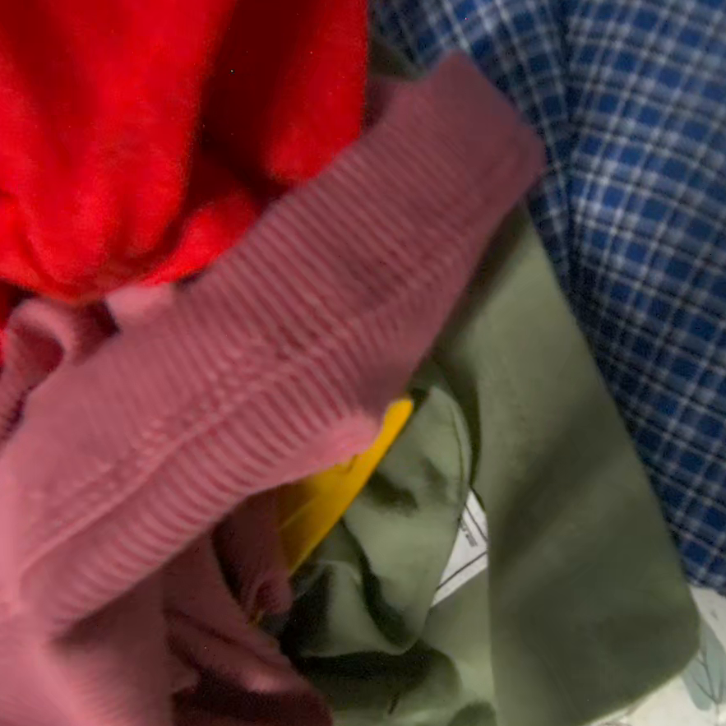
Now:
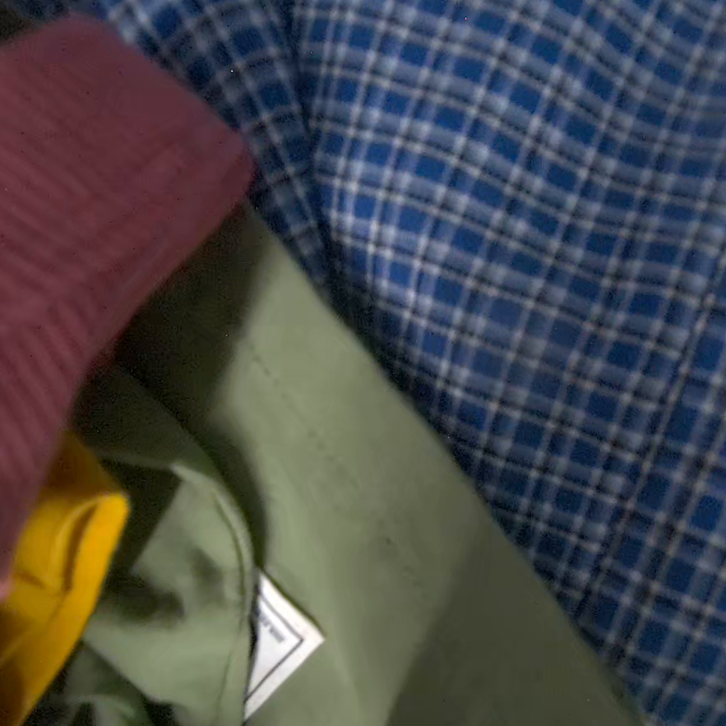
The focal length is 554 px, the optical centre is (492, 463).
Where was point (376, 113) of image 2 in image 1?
[631, 123]
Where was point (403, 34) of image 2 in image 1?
[662, 60]
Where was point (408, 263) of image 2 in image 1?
[645, 244]
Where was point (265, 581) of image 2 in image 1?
[471, 494]
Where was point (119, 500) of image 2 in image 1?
[409, 404]
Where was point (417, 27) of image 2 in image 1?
[674, 55]
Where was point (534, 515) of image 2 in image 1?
[722, 456]
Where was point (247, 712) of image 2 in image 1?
[435, 600]
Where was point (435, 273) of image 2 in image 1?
[669, 253]
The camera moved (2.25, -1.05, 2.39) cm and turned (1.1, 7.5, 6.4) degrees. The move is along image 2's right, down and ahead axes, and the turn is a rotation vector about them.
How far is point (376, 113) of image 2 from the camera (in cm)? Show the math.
Match in image 1: (631, 123)
Lens distortion: small, but non-square pixels can throw off triangulation
Depth ~ 8.1 cm
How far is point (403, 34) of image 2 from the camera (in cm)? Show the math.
Match in image 1: (662, 60)
Lens distortion: small, but non-square pixels can throw off triangulation
Depth ~ 8.0 cm
